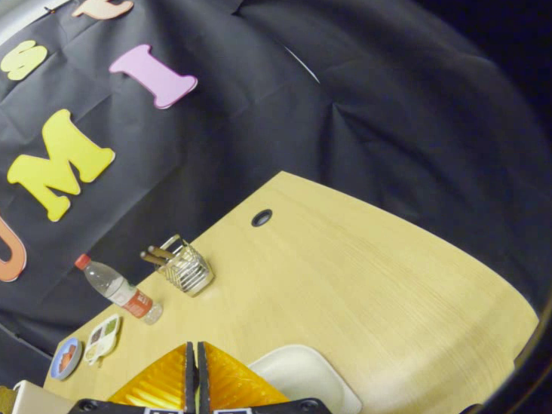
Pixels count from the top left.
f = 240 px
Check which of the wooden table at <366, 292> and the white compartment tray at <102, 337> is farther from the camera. white compartment tray
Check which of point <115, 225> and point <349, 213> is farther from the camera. point <115, 225>
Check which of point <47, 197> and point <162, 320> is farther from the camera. point <47, 197>
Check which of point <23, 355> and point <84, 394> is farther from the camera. point <23, 355>
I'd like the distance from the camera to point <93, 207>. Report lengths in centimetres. 64.4
